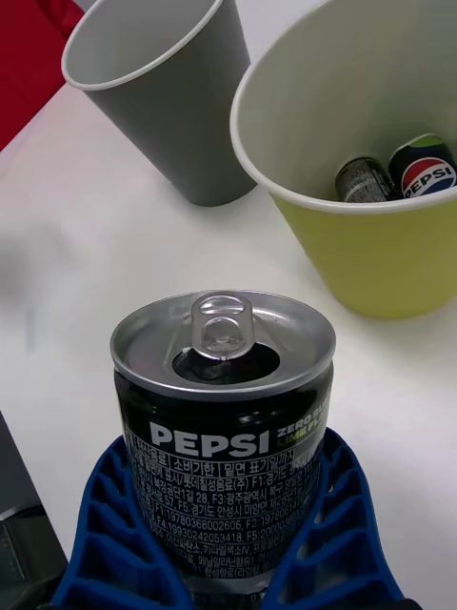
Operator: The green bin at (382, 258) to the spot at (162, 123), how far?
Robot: approximately 285 mm
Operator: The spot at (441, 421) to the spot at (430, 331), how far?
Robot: approximately 87 mm
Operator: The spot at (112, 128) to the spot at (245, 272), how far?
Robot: approximately 479 mm
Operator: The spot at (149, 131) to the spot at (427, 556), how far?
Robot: approximately 484 mm
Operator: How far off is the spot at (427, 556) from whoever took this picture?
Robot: approximately 301 mm
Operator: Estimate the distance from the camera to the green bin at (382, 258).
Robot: approximately 249 mm
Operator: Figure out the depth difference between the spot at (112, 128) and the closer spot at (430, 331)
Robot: approximately 375 mm
